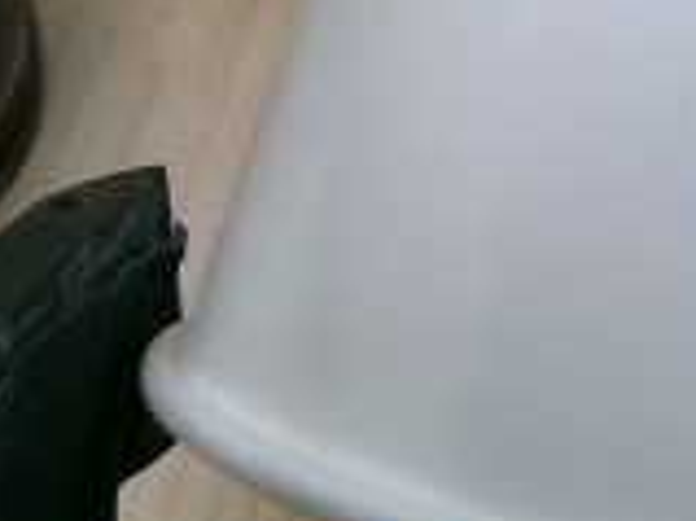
> What distance is the cup @ (654, 116) from the camera at (centimeters)?
5.0 centimetres
> In this photo, does point (553, 514) lie less than 2.2 centimetres from the point the shot was taken from?
No
> Report the depth value at point (41, 59). Give it in centimeters.
21.0 centimetres
